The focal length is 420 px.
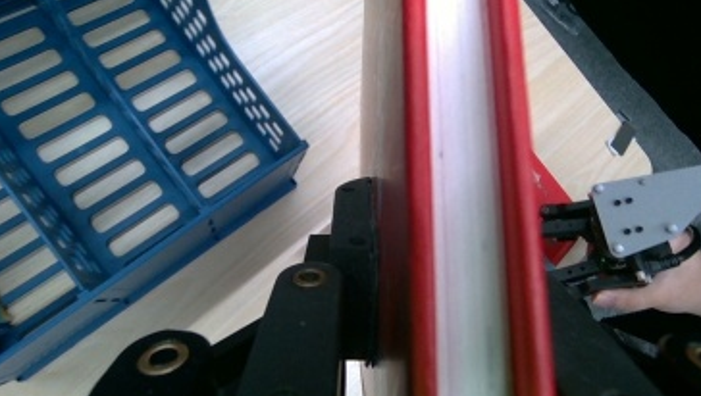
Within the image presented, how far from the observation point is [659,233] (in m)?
0.275

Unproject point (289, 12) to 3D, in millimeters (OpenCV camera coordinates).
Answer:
(-62, -190, 426)

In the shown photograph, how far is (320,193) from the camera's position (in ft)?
1.289

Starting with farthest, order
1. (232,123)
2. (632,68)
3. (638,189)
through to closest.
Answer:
1. (632,68)
2. (232,123)
3. (638,189)

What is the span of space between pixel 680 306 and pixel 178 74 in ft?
1.567

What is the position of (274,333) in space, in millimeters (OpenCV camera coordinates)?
(-11, 20, 63)

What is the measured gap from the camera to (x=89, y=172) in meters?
0.346

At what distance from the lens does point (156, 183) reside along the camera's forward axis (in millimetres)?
355

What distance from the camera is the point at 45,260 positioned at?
326 millimetres

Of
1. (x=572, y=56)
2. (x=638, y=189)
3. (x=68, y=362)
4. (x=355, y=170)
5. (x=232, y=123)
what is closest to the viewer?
(x=638, y=189)

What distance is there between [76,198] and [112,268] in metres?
0.065

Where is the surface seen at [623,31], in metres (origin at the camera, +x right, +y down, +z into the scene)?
(0.750, -0.459, 1.121)

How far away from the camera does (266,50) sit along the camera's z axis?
411 mm

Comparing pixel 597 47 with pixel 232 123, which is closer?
pixel 232 123

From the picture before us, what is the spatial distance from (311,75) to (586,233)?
0.291m

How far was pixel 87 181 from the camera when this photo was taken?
34.2 centimetres

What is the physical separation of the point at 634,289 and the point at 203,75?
40.5 centimetres

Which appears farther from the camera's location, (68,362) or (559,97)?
(559,97)

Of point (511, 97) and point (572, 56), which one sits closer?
point (511, 97)

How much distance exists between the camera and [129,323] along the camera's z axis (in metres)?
0.331

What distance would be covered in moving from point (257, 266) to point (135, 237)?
0.101 meters

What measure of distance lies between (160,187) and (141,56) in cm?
12.2

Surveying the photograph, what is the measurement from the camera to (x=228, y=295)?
35.4 centimetres
